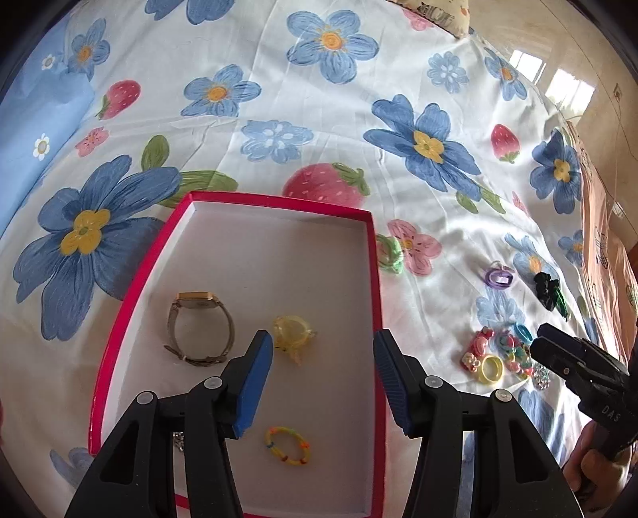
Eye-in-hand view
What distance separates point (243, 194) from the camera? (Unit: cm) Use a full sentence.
The camera's distance to point (243, 194) comes out to 25.1 centimeters.
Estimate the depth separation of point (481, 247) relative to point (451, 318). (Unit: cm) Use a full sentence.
Point (481, 247) sits deeper in the scene than point (451, 318), by 7.8 centimeters.
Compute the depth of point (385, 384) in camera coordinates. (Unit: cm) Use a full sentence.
Point (385, 384) sits 9.1 centimeters from the camera.
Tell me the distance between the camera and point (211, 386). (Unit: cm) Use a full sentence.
In this image, the depth of point (211, 386) is roughly 7.1 centimeters.
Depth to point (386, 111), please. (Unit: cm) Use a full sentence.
Measured from the camera, point (386, 111) is 41.3 centimeters away.
